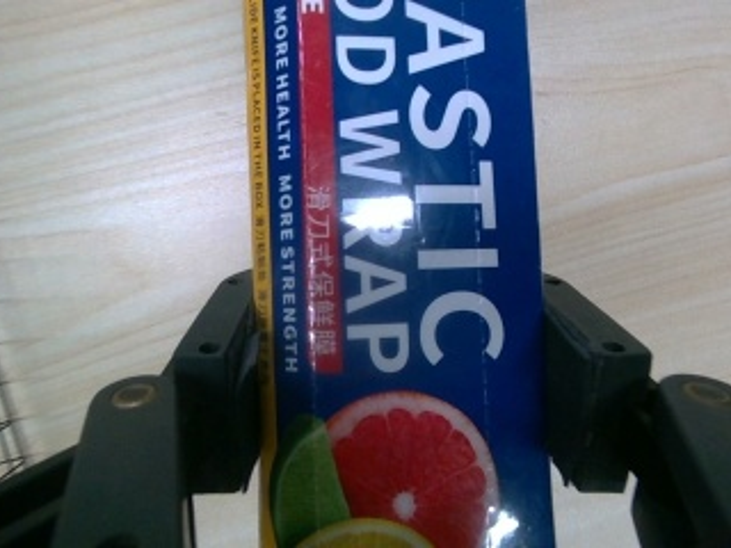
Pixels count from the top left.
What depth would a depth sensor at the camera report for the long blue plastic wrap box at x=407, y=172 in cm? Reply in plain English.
The long blue plastic wrap box at x=407, y=172 appears at a camera distance of 8.4 cm.
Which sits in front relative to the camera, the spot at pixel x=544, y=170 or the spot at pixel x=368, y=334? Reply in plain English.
Between the spot at pixel x=368, y=334 and the spot at pixel x=544, y=170, the nearer to the camera turns out to be the spot at pixel x=368, y=334.
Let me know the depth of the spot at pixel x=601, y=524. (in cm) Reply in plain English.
The camera is separated from the spot at pixel x=601, y=524 by 17.2 cm.
